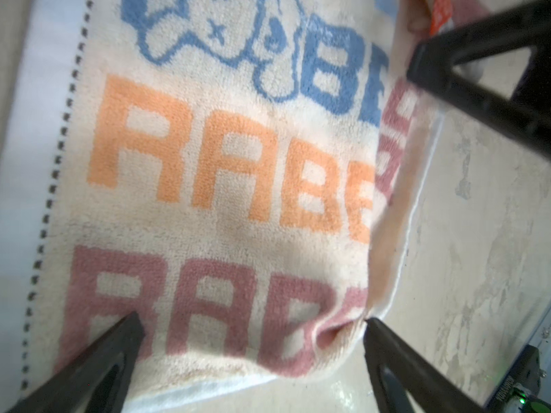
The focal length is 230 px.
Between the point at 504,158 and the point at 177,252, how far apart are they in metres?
0.37

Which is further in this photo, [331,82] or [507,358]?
[507,358]

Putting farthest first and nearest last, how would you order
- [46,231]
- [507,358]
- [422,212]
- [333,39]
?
[507,358], [422,212], [333,39], [46,231]

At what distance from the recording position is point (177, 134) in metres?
0.09

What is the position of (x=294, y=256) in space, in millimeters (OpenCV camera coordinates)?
(8, 22, 112)

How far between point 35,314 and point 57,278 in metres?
0.01

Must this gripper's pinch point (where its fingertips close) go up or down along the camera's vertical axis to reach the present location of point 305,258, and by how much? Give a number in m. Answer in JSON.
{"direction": "up", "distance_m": 0.025}

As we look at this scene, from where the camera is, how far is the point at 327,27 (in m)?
0.12

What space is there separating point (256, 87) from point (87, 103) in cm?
6.8

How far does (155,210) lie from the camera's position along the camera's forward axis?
9.0 cm

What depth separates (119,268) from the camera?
0.09 m

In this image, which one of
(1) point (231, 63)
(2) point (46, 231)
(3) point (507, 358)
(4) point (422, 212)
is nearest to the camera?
(2) point (46, 231)

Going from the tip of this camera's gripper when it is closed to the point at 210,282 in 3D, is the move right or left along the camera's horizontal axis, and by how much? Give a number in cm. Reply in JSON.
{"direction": "left", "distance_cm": 1.8}

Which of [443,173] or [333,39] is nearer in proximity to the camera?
[333,39]

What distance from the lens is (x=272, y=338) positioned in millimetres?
109

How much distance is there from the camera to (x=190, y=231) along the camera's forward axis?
9.6 centimetres

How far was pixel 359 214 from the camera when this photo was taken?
13.6cm

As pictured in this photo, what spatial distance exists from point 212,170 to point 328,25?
3.70 inches

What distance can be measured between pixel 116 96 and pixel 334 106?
0.335 feet

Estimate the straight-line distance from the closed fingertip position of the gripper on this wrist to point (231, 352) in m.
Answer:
0.02

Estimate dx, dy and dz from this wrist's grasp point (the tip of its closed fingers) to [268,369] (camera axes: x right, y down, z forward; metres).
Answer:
(0.007, 0.023, 0.016)

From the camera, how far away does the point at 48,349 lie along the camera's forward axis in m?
0.07

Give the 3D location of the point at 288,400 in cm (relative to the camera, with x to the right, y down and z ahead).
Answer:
(0.7, 10.7, 14.1)

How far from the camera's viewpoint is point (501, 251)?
0.30 meters

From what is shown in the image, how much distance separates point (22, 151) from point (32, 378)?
7.4 centimetres

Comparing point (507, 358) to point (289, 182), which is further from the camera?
point (507, 358)

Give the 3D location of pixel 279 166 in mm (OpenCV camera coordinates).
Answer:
(1, -18, 112)
